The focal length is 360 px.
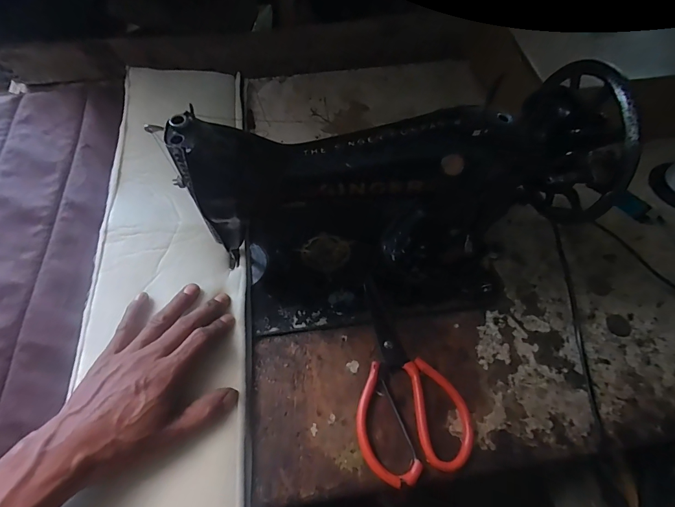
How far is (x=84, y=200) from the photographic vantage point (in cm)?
45.3

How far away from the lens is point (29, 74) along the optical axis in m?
0.60

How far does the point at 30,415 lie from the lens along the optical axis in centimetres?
33.0

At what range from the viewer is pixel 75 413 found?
0.939 ft

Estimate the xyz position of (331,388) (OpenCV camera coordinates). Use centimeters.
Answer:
(-0.5, 13.4, 35.7)

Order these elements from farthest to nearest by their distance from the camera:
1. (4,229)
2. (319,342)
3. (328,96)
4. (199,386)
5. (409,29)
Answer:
(409,29) > (328,96) > (4,229) > (319,342) > (199,386)

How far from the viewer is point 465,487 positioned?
2.876 feet

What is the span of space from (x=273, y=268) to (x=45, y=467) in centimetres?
25.1

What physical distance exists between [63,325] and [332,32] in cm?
61.2

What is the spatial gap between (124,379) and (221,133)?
0.715ft

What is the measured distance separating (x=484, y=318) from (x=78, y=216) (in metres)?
0.49

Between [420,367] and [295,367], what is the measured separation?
125mm

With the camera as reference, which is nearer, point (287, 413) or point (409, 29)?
point (287, 413)

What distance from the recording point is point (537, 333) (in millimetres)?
382

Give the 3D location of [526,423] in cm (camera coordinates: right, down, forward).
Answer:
(17.9, 16.1, 34.2)

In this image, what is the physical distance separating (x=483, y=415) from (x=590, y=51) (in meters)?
0.49

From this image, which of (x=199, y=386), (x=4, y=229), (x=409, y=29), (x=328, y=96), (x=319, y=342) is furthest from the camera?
(x=409, y=29)

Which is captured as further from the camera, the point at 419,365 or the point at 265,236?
the point at 265,236

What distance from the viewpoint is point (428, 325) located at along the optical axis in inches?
15.25

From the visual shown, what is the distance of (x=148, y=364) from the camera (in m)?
0.31

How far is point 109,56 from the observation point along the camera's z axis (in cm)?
59.9

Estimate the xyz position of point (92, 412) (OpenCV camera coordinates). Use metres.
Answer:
(-0.193, 0.125, 0.284)

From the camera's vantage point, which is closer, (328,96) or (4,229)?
(4,229)
